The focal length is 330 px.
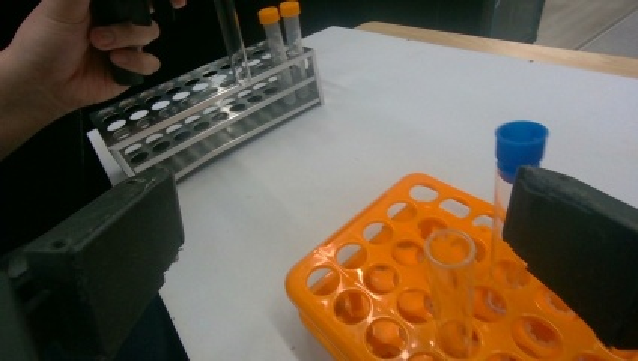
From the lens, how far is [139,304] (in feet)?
0.226

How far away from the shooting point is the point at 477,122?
343mm

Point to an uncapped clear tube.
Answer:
(450, 277)

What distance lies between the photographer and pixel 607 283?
0.063m

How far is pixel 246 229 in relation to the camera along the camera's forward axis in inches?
11.29

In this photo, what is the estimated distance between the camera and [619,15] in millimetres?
2106

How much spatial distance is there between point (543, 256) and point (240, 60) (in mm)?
336

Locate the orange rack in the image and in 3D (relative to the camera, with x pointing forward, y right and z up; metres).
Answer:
(360, 301), at (0.169, 0.022, -0.063)

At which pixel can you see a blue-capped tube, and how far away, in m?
(519, 151), 0.112 m

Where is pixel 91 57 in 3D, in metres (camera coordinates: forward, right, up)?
(0.286, -0.200, 0.108)

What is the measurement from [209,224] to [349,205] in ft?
0.423

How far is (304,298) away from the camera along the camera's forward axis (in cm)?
17.3

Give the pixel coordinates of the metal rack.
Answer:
(209, 106)

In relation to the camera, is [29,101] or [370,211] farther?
[29,101]

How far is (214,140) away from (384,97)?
0.217m

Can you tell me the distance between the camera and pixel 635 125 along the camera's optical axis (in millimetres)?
297

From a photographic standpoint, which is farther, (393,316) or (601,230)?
(393,316)

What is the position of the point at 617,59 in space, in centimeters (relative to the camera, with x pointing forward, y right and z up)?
(42.7, 39.2, 15.9)

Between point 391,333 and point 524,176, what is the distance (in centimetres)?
10.6

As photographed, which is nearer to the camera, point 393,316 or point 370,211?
point 393,316

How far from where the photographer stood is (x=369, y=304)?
0.538 feet
